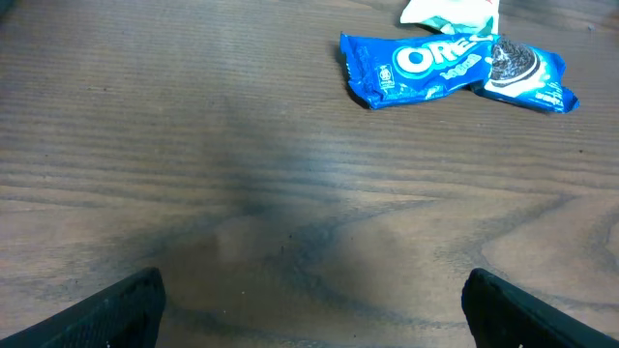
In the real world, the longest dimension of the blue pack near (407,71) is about 105 mm.
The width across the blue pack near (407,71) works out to 47 mm.
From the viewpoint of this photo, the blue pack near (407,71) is 216 mm away.
